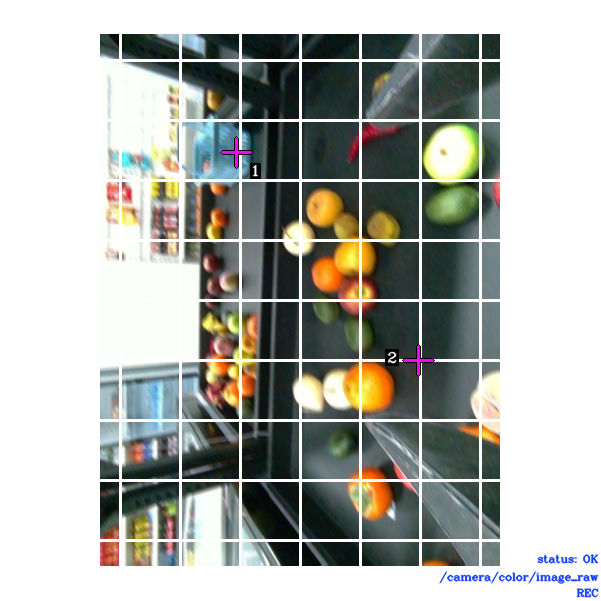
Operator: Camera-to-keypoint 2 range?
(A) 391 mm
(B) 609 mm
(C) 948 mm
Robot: (B)
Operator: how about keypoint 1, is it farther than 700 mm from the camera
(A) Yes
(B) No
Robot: (A)
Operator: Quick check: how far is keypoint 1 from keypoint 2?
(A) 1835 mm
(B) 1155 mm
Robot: (B)
